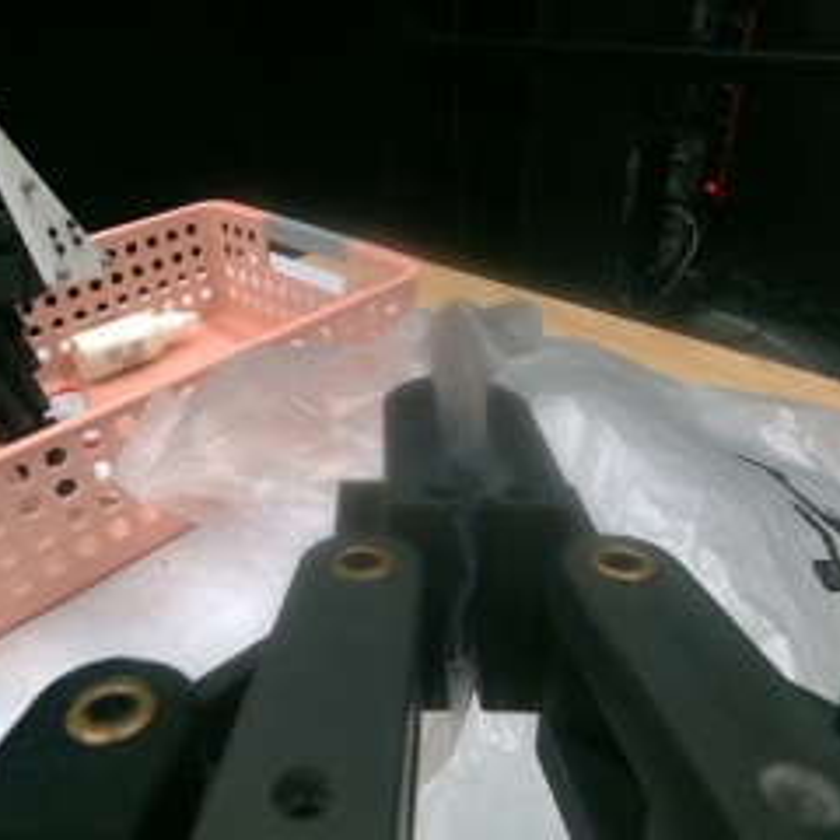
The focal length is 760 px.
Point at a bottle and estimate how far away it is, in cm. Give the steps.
Position in the image: (124, 341)
Opposite edges: (74, 361), (197, 320)
Apparent size = sqrt((197 - 74)^2 + (361 - 320)^2) = 130 px
Actual size ≈ 8.4 cm
Depth = focal length * actual size / apparent size = 760 * 8.4 / 130 = 49.1 cm
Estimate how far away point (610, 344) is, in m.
0.51
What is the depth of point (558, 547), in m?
0.08
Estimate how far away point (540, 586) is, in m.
0.08
